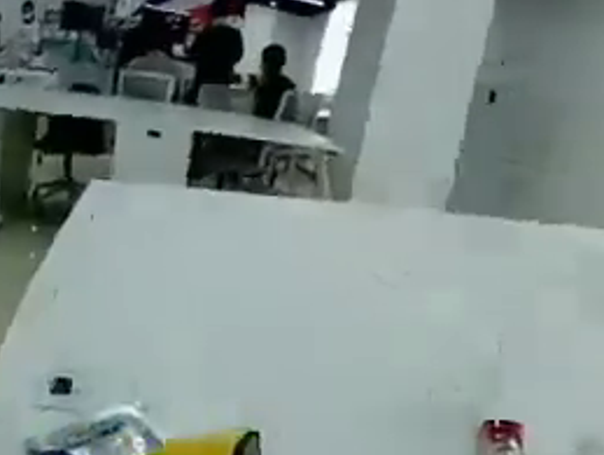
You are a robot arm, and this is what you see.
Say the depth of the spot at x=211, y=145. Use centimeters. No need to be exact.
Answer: I'd estimate 287 cm.
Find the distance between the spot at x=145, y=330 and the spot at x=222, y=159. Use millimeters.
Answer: Somewhere around 2515 mm.
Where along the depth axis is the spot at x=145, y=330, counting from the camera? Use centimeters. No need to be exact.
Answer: About 51 cm from the camera.
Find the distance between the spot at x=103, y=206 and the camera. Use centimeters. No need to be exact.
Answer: About 90 cm.
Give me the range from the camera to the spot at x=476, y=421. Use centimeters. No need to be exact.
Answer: It's about 42 cm away.
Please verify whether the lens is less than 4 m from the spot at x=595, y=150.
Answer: yes
